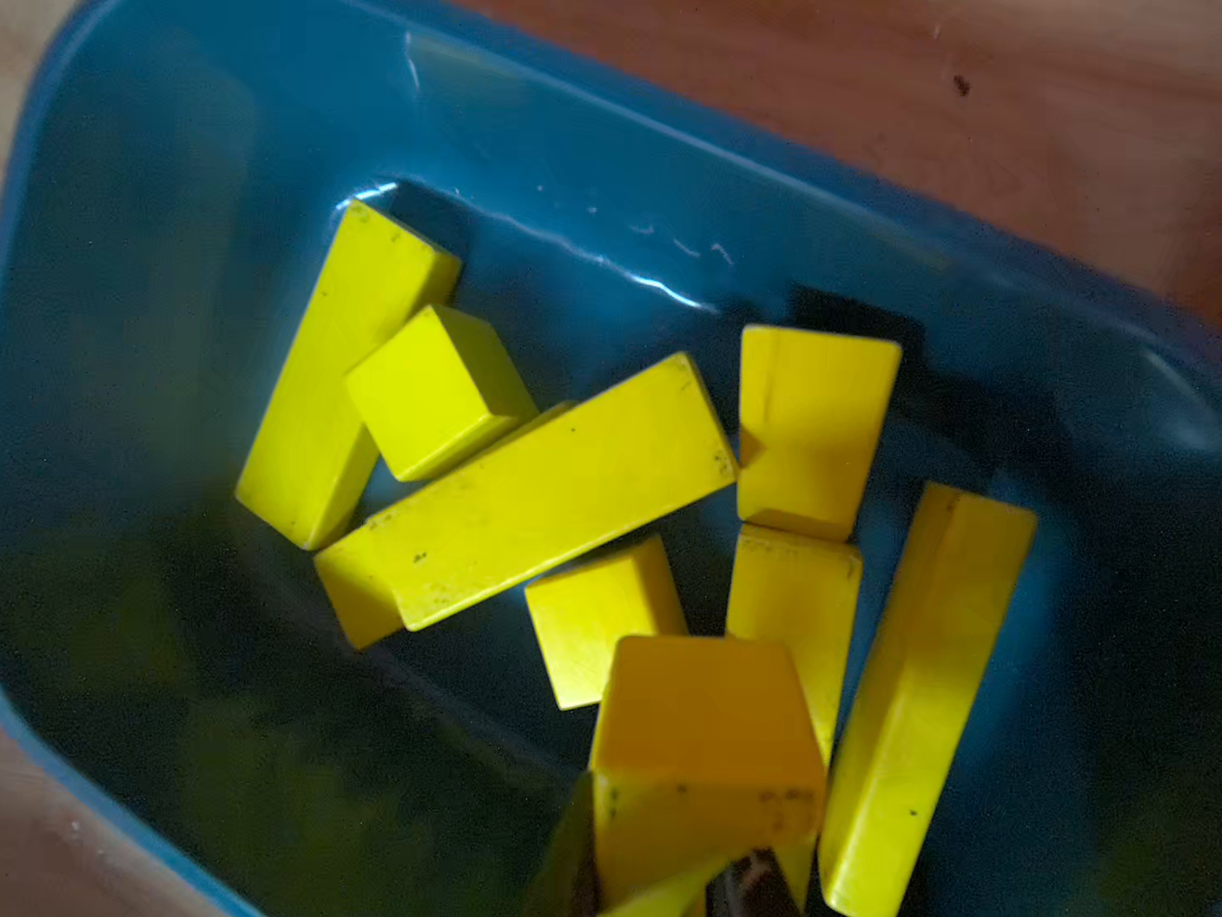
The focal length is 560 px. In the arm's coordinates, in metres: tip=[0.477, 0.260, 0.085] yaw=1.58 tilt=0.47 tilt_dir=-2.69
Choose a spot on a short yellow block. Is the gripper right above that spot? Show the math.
Short yellow block: pixel (704, 729)
Where the gripper would land: (665, 801)
Error right in the image ~ 0.009 m
Error up in the image ~ 0.021 m
Image right, in the arm's axes = (cos(yaw), sin(yaw)) = (cos(1.58), sin(1.58)) = (-0.009, 1.000)
Image up, in the arm's axes = (-sin(yaw), cos(yaw)) = (-1.000, -0.009)
Move = error right * image right + error up * image up = 0.009 * (-0.009, 1.000) + 0.021 * (-1.000, -0.009) = (-0.021, 0.009) m
New position = tip + move = (0.477, 0.260) + (-0.021, 0.009) = (0.456, 0.269) m
Length of the move = sqrt((-0.021)**2 + 0.009**2) = 0.023 m
Lined up (within 0.02 m)? 0.023 >= 0.02, so no
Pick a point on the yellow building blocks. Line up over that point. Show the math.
Yellow building blocks: pixel (527, 498)
Where the gripper would land: (665, 801)
Error right in the image ~ -0.041 m
Error up in the image ~ 0.045 m
Image right, in the arm's axes = (cos(yaw), sin(yaw)) = (cos(1.58), sin(1.58)) = (-0.009, 1.000)
Image up, in the arm's axes = (-sin(yaw), cos(yaw)) = (-1.000, -0.009)
Move = error right * image right + error up * image up = -0.041 * (-0.009, 1.000) + 0.045 * (-1.000, -0.009) = (-0.045, -0.041) m
New position = tip + move = (0.477, 0.260) + (-0.045, -0.041) = (0.432, 0.219) m
Length of the move = sqrt((-0.045)**2 + (-0.041)**2) = 0.061 m
Lined up before moving (within 0.02 m)? 0.061 >= 0.02, so no
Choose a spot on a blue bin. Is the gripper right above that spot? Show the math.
Blue bin: pixel (140, 172)
Where the gripper would land: (665, 801)
Error right in the image ~ -0.127 m
Error up in the image ~ 0.115 m
Image right, in the arm's axes = (cos(yaw), sin(yaw)) = (cos(1.58), sin(1.58)) = (-0.009, 1.000)
Image up, in the arm's axes = (-sin(yaw), cos(yaw)) = (-1.000, -0.009)
Move = error right * image right + error up * image up = -0.127 * (-0.009, 1.000) + 0.115 * (-1.000, -0.009) = (-0.114, -0.128) m
New position = tip + move = (0.477, 0.260) + (-0.114, -0.128) = (0.363, 0.132) m
Length of the move = sqrt((-0.114)**2 + (-0.128)**2) = 0.171 m
Lined up (within 0.02 m)? 0.171 >= 0.02, so no
